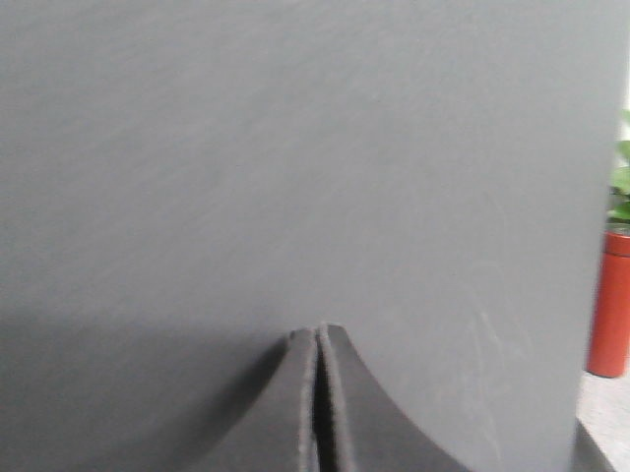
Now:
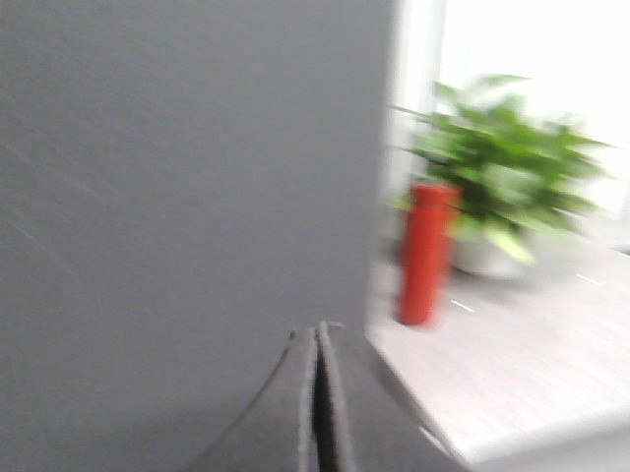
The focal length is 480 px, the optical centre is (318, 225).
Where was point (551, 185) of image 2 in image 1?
out of view
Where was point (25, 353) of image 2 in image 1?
hidden
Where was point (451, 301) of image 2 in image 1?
out of view
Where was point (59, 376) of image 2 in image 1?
hidden
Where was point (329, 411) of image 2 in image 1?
on the gripper
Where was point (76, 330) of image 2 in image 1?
hidden
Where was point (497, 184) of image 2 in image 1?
out of view
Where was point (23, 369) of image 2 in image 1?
hidden
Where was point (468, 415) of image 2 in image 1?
out of view
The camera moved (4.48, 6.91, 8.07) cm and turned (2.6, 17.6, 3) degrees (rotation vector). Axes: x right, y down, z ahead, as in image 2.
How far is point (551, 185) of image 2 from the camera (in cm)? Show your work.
Match in image 1: out of view, so can't triangulate
Depth: about 81.2 cm
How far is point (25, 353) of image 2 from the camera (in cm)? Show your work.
Match in image 1: hidden, so can't triangulate
Depth: about 33.9 cm
